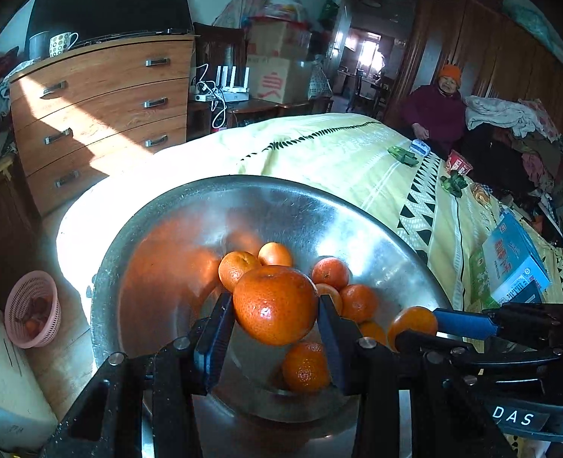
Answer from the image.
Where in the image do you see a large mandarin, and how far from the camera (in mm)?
274,305, 97 mm
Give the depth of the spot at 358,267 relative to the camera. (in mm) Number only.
249
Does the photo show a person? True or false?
True
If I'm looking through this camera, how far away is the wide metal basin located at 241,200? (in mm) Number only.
223
